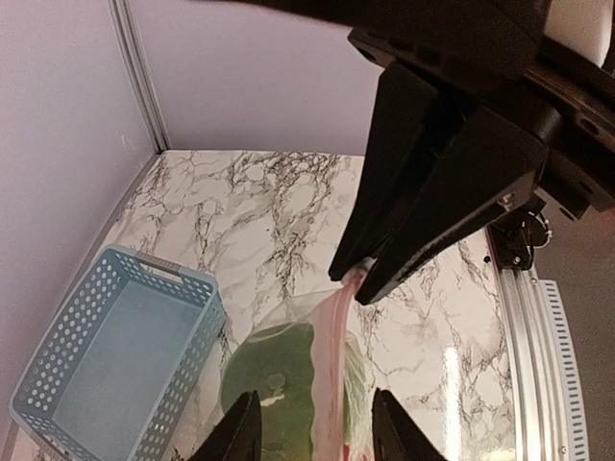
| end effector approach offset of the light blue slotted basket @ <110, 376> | 19 cm |
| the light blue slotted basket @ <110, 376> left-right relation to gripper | Left |
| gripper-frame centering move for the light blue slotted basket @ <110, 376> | 29 cm to the left; 25 cm down |
